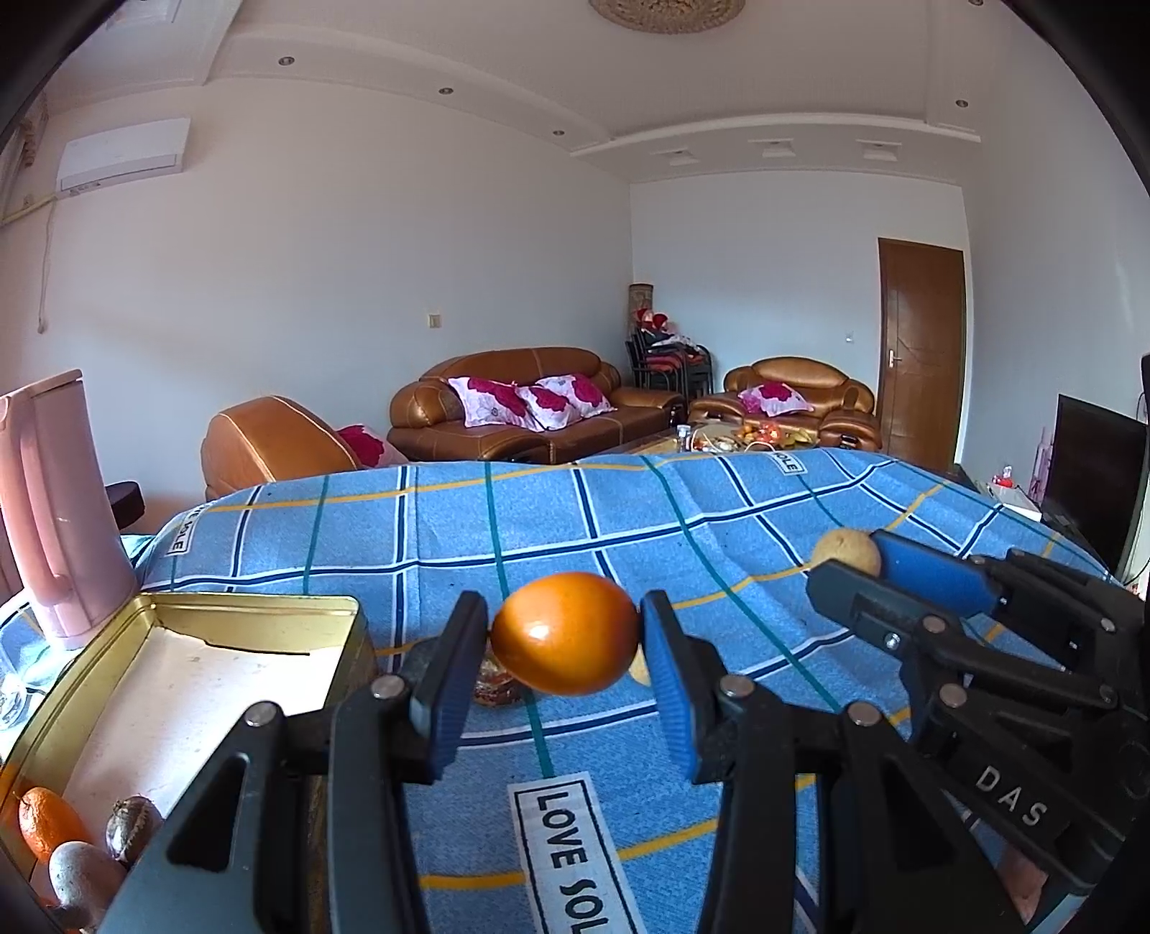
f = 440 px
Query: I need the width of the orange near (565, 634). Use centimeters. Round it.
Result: I'd estimate 4 cm.
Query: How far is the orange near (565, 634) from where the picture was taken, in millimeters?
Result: Around 104 mm.
